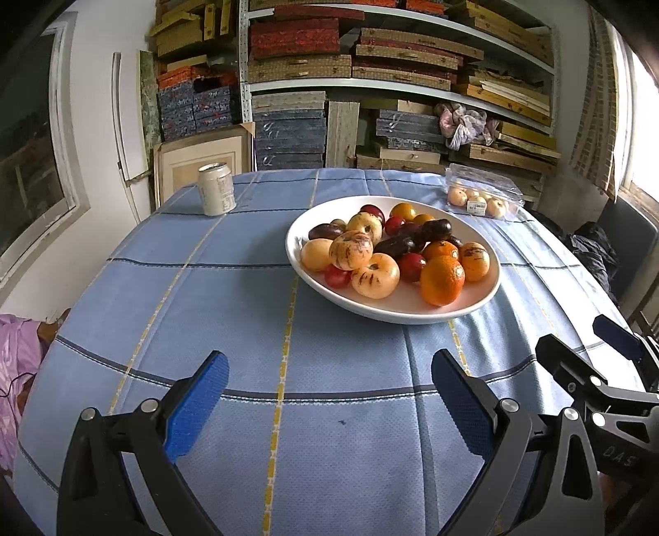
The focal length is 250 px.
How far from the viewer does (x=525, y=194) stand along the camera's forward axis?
119.7cm

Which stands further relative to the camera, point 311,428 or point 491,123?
point 491,123

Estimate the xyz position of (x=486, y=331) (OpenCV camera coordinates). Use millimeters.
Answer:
(160, 52, 222)

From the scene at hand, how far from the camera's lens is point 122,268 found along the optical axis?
0.286 meters

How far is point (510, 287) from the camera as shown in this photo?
27.0 centimetres

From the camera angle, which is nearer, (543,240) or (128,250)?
(128,250)

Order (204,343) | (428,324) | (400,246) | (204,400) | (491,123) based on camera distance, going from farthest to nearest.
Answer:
1. (491,123)
2. (400,246)
3. (428,324)
4. (204,343)
5. (204,400)

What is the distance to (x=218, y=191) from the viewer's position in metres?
0.387

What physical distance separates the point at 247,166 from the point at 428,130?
0.989 metres

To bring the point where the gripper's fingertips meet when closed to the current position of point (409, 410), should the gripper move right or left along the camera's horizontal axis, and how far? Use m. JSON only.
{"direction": "right", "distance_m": 0.059}

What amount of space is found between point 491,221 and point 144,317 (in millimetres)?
588

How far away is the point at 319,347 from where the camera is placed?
0.699 feet

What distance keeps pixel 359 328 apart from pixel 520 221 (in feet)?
1.569

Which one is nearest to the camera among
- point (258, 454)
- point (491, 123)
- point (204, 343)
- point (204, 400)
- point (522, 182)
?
point (204, 400)

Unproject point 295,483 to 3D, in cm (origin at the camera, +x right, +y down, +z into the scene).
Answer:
(-2.3, 13.2, 12.5)

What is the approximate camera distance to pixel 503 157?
40.94 inches

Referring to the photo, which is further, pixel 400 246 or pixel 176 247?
pixel 176 247

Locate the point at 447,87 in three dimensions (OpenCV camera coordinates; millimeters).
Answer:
(609, -1013, 933)

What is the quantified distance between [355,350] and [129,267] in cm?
33.9

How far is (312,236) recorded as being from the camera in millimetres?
288

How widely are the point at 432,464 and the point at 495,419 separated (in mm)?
112

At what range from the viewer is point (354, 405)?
0.564ft

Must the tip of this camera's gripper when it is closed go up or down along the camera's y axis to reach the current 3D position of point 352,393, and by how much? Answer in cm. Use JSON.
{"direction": "down", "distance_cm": 5.1}

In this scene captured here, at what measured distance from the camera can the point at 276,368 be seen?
7.73 inches

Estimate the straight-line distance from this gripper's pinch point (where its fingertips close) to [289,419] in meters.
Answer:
0.079

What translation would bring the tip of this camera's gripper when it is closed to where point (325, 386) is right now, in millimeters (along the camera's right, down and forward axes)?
(-4, 47, 54)

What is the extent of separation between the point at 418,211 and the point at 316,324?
0.250 m
